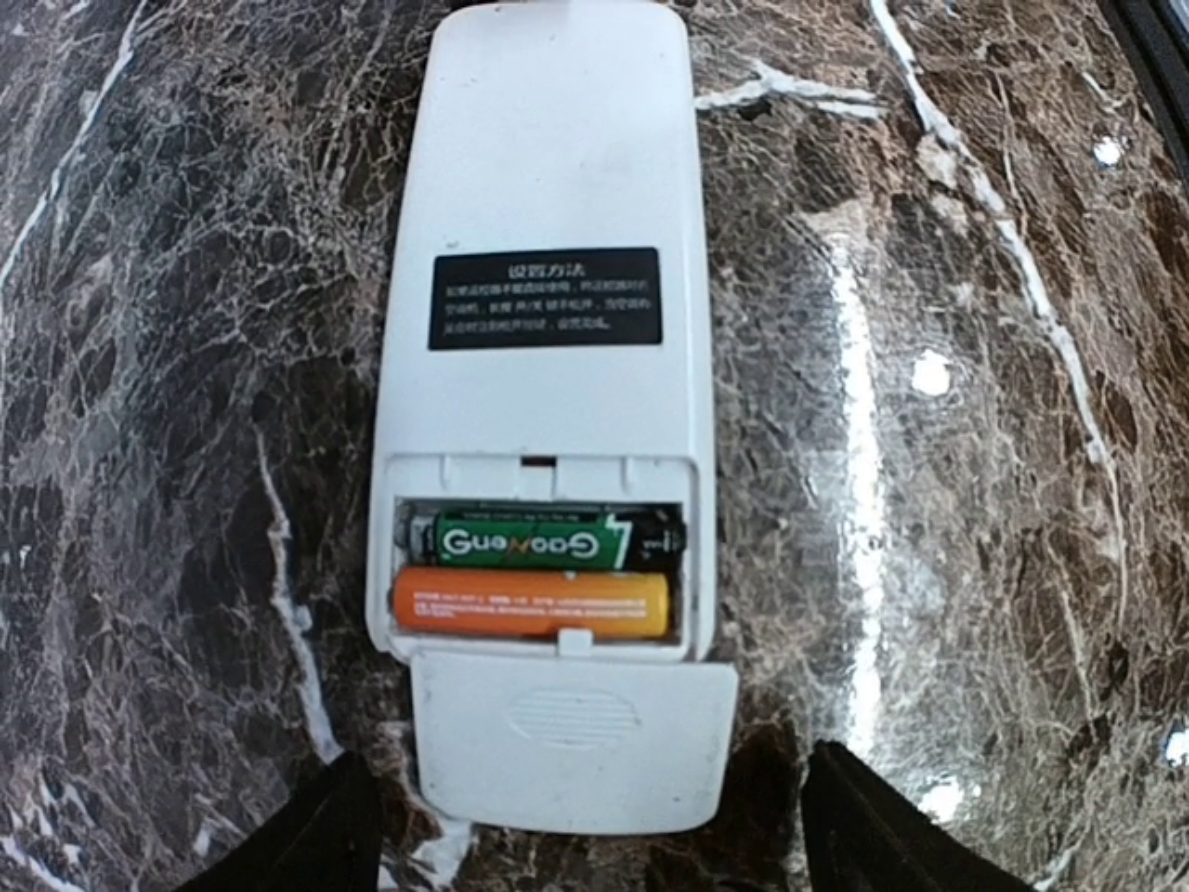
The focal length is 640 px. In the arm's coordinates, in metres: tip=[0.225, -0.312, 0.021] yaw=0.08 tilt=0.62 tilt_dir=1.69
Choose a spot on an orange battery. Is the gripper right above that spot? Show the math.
Orange battery: pixel (456, 603)
Going straight down, the gripper lands at: (594, 786)
Error right in the picture ~ -0.020 m
Error up in the picture ~ 0.031 m
Picture right, in the arm's axes = (cos(yaw), sin(yaw)) = (cos(0.08), sin(0.08)) = (0.997, 0.080)
Picture up, in the arm's axes = (-sin(yaw), cos(yaw)) = (-0.080, 0.997)
Move = error right * picture right + error up * picture up = -0.020 * (0.997, 0.080) + 0.031 * (-0.080, 0.997) = (-0.022, 0.029) m
Target = tip + move = (0.225, -0.312) + (-0.022, 0.029) = (0.203, -0.283) m
Distance to move = sqrt((-0.022)**2 + 0.029**2) = 0.036 m
Lined up (within 0.02 m)? 0.036 >= 0.02, so no
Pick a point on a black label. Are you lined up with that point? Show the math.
Black label: pixel (526, 298)
Going straight down, the gripper lands at: (594, 786)
Error right in the picture ~ -0.009 m
Error up in the picture ~ 0.077 m
Picture right, in the arm's axes = (cos(yaw), sin(yaw)) = (cos(0.08), sin(0.08)) = (0.997, 0.080)
Picture up, in the arm's axes = (-sin(yaw), cos(yaw)) = (-0.080, 0.997)
Move = error right * picture right + error up * picture up = -0.009 * (0.997, 0.080) + 0.077 * (-0.080, 0.997) = (-0.015, 0.076) m
Target = tip + move = (0.225, -0.312) + (-0.015, 0.076) = (0.210, -0.236) m
Distance to move = sqrt((-0.015)**2 + 0.076**2) = 0.077 m
Lined up (within 0.02 m)? 0.077 >= 0.02, so no
